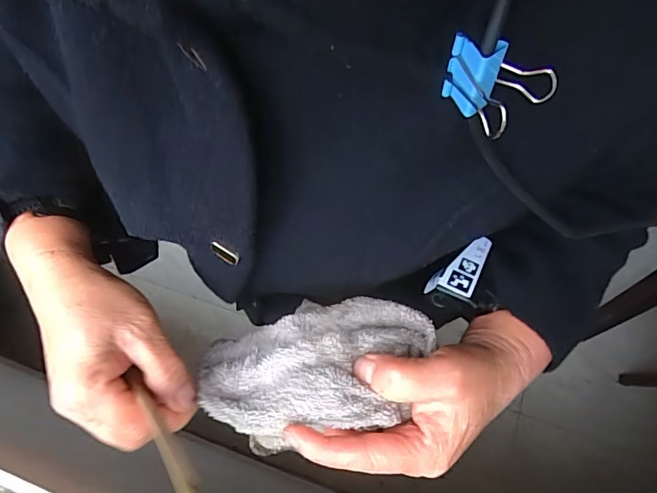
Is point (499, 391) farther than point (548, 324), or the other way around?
point (548, 324)

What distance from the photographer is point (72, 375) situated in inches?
9.93

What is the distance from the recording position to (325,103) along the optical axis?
20.5 cm

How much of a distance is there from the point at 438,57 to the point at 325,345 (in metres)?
0.161

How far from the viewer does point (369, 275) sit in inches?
11.05

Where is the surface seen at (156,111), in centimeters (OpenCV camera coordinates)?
(-8.5, -6.7, 23.5)

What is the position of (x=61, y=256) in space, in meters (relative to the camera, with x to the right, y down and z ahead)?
(-0.157, 0.006, 0.279)

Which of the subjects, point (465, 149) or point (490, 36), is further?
point (465, 149)

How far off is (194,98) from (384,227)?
0.361ft

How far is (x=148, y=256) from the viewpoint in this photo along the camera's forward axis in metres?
0.351

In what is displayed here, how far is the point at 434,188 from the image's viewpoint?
22.6cm

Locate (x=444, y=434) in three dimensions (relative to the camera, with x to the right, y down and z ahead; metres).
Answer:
(0.061, 0.099, 0.251)

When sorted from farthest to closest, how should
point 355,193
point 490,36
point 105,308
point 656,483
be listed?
point 656,483, point 105,308, point 355,193, point 490,36

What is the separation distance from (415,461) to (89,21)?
25.8cm

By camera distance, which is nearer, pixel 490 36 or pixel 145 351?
pixel 490 36

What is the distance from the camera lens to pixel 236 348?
1.052 feet

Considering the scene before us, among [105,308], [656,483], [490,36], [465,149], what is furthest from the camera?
[656,483]

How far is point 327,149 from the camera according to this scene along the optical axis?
223mm

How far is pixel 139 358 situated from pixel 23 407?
47.42 inches

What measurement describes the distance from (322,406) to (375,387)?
1.18 inches

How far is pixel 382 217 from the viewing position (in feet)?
0.795

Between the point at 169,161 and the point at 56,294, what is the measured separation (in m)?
0.102

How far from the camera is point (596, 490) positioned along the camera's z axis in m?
1.169
